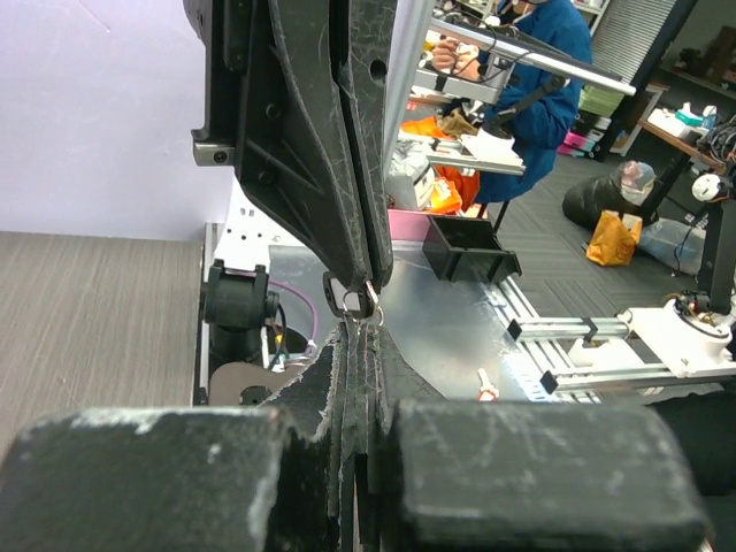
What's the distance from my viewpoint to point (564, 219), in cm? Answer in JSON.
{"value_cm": 327.8}
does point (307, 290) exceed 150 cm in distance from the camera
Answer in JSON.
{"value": false}
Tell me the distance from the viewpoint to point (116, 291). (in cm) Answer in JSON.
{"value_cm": 65.0}
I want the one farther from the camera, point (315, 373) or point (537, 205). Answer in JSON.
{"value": "point (537, 205)"}
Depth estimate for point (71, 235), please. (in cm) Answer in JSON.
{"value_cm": 72.2}
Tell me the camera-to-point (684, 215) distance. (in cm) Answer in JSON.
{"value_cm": 347.1}
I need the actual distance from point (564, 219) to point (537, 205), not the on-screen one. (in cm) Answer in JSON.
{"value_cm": 21.8}
